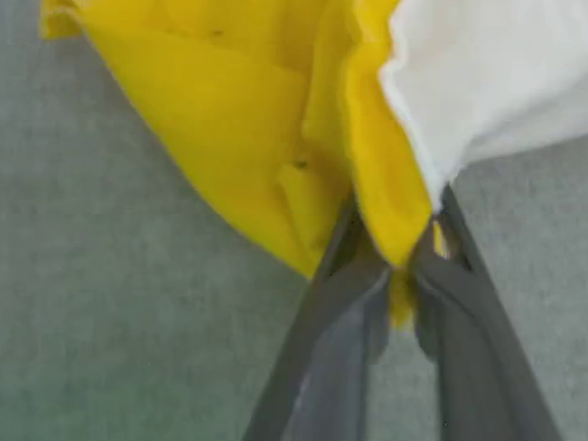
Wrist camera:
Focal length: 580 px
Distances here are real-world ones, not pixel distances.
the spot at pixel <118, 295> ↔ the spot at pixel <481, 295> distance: 6.8 centimeters
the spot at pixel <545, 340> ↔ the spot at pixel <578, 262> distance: 2.0 centimeters
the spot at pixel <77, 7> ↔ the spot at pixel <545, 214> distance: 10.8 centimeters
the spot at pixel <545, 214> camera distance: 12.9 centimeters
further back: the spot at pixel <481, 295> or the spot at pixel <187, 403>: the spot at pixel <187, 403>
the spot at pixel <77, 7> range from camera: 10.9 centimeters
